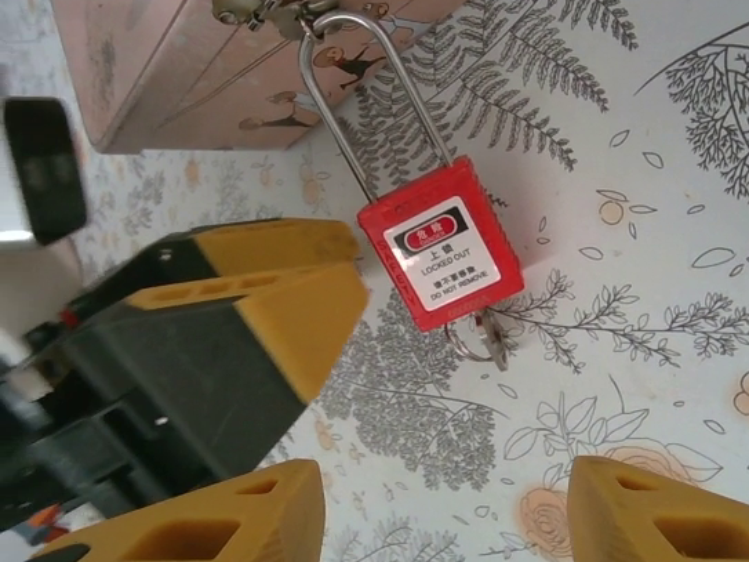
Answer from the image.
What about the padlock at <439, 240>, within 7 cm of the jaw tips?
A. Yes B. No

B

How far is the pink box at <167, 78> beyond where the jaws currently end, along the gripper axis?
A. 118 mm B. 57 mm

A

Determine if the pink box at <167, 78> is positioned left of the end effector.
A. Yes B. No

A

